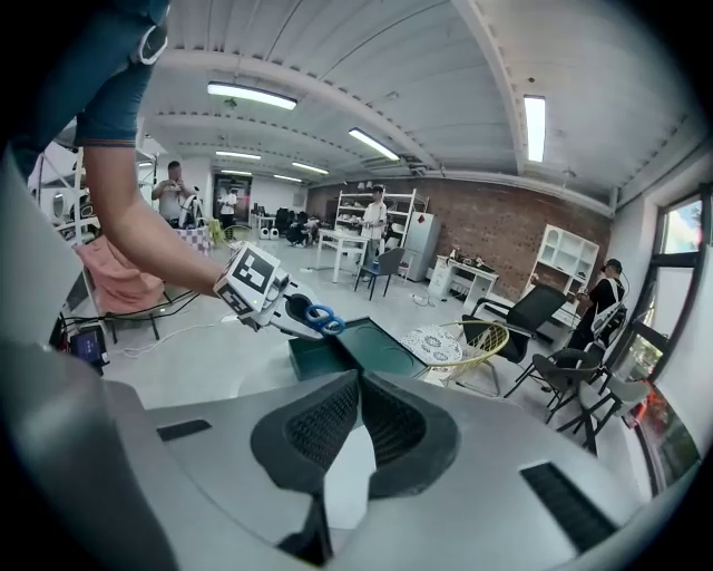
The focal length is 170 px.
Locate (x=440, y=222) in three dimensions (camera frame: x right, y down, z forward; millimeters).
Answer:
(1973, -1555, 3802)

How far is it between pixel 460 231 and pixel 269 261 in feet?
14.38

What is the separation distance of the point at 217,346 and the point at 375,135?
4426 millimetres

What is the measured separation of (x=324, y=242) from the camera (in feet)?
11.03

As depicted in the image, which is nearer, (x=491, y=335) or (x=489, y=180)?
(x=491, y=335)

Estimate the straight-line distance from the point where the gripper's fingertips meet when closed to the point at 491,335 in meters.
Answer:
1.35

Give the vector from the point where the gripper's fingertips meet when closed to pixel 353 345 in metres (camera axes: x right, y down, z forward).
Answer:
(-0.012, 0.106, 0.325)

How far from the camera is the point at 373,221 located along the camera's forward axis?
295.8cm

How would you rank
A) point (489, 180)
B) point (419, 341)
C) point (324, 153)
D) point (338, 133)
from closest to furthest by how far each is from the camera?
point (419, 341) → point (489, 180) → point (338, 133) → point (324, 153)

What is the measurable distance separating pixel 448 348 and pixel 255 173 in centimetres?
778.3

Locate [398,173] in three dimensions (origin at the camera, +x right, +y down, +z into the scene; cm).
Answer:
(107.9, -322.9, 428.1)

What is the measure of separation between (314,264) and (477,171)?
4462mm

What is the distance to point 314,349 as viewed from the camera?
0.46 metres

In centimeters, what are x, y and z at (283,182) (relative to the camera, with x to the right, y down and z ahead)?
(-307.9, -410.3, 575.6)

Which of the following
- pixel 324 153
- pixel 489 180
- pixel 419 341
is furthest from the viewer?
pixel 324 153

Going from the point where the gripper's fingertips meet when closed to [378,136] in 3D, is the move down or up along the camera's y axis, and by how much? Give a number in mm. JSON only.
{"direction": "up", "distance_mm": 3273}

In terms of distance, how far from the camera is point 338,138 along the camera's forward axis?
3319mm

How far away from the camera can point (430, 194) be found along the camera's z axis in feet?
12.99

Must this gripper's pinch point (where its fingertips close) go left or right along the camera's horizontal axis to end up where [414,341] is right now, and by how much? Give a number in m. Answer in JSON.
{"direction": "right", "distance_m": 0.329}

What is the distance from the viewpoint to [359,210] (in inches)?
199.64

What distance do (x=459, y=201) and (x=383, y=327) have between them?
360.5 centimetres

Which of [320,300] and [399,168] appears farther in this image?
[399,168]

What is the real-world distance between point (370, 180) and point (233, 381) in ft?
20.39

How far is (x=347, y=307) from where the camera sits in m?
2.28

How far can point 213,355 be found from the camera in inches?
42.23

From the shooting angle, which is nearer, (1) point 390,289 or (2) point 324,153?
(1) point 390,289

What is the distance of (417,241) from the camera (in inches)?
149.64
